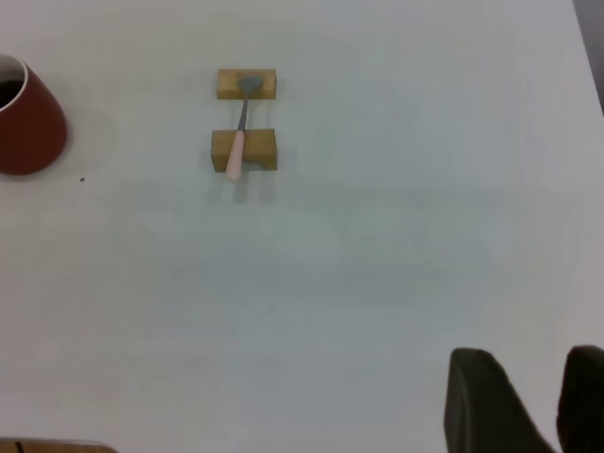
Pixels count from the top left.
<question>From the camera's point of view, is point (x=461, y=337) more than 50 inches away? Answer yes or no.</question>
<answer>no</answer>
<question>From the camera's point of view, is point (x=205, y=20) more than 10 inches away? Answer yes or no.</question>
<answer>yes</answer>
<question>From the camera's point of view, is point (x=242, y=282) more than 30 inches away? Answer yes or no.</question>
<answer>no</answer>
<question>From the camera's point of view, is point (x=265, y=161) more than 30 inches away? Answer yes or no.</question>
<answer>no</answer>
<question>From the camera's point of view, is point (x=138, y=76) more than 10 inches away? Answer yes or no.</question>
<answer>yes</answer>
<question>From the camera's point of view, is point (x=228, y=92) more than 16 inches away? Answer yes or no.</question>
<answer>yes</answer>
